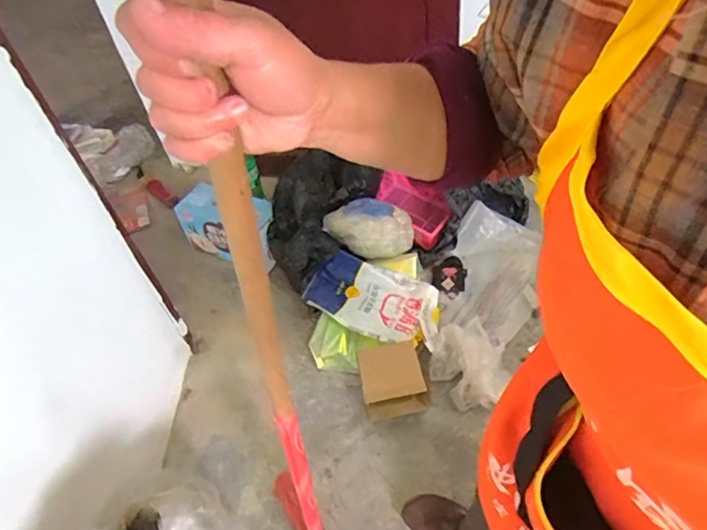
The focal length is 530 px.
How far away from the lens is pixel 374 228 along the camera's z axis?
1502 millimetres

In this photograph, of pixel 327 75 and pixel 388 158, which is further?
pixel 388 158

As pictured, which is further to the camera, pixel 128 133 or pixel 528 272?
pixel 128 133

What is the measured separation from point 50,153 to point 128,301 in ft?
1.407

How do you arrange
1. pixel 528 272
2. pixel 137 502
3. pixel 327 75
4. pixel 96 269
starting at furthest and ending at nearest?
1. pixel 528 272
2. pixel 96 269
3. pixel 137 502
4. pixel 327 75

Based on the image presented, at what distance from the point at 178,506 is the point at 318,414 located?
0.402 metres

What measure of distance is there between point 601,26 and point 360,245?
1322 millimetres

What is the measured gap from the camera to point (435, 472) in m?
1.181

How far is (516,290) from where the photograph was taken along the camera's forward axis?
1.436m

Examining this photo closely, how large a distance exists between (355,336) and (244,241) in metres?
1.090

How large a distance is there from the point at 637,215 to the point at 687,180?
0.072 feet

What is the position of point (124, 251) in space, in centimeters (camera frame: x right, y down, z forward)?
(-52.6, -3.0, 122.0)

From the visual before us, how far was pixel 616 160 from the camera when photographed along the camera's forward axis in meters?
0.212

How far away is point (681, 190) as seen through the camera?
0.593 feet

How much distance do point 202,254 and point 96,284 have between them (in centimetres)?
57.3

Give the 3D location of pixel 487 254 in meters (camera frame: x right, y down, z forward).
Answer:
(0.392, -0.032, 1.552)

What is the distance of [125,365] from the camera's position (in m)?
1.393

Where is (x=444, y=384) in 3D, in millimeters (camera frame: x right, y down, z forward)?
(222, 291, 1299)

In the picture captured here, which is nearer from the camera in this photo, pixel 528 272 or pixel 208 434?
pixel 208 434

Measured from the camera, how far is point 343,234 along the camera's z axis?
153.3 centimetres

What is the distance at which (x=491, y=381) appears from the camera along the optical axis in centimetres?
121.9

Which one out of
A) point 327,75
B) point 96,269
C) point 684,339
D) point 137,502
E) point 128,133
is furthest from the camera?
point 128,133

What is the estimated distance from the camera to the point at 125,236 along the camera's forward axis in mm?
1223
